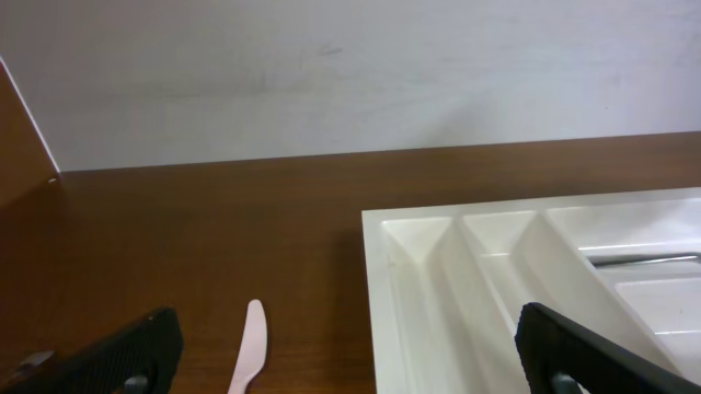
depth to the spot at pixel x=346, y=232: 42 centimetres
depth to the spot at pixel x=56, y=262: 41 centimetres
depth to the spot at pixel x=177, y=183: 57 centimetres
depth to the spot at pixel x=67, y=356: 30 centimetres
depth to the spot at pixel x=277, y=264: 38 centimetres
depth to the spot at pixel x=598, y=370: 7 centimetres
